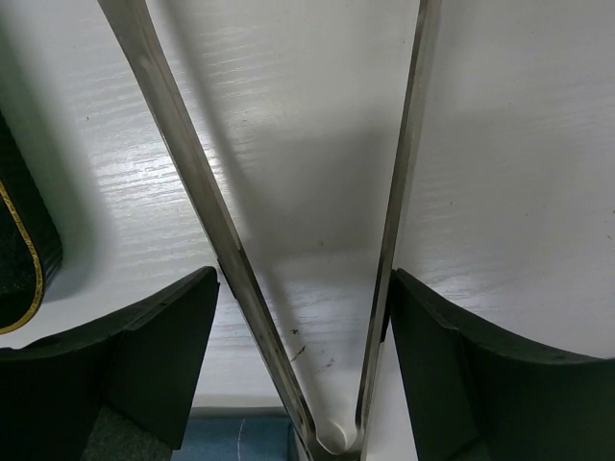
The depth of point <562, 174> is 134 mm.
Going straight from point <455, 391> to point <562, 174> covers 98 mm.
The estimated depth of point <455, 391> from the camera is 77 mm.
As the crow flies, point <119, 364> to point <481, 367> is 71 mm.
